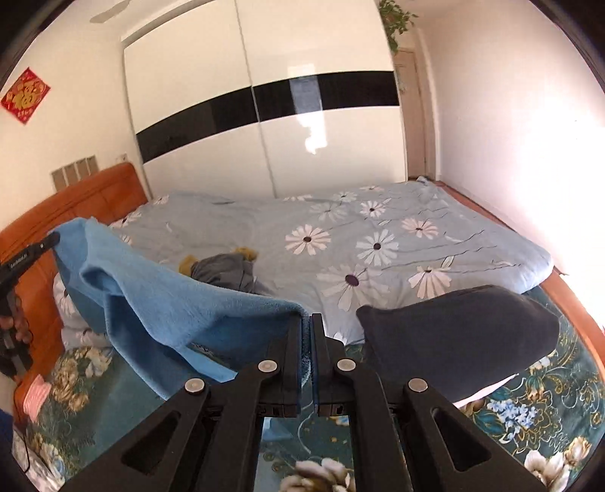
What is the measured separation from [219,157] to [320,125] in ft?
2.408

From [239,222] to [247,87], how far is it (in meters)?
0.954

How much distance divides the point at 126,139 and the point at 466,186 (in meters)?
3.239

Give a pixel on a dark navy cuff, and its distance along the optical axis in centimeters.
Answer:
[461,333], 31.8 centimeters

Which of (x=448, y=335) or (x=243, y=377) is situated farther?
(x=448, y=335)

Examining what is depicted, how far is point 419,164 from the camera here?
8.394 feet

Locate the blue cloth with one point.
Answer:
[159,298]

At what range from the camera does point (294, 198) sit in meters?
1.309

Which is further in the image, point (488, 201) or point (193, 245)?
point (488, 201)

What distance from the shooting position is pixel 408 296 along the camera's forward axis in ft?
1.662

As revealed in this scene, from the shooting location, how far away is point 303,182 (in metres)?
1.569

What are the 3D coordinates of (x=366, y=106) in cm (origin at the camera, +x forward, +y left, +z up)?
(128.2, -43.7, 102.5)

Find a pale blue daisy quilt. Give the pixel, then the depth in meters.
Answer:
(378, 242), 0.780 meters

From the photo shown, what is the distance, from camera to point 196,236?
3.715 feet

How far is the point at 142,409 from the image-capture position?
39.8 cm

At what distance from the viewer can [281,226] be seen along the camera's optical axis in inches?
40.89

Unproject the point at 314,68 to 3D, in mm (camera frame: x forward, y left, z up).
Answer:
(1151, -82, 1250)

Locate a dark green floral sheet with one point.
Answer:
[529,408]

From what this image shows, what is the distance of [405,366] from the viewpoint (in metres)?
0.302

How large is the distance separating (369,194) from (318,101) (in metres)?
0.736

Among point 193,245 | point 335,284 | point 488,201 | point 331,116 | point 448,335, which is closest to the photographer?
point 448,335
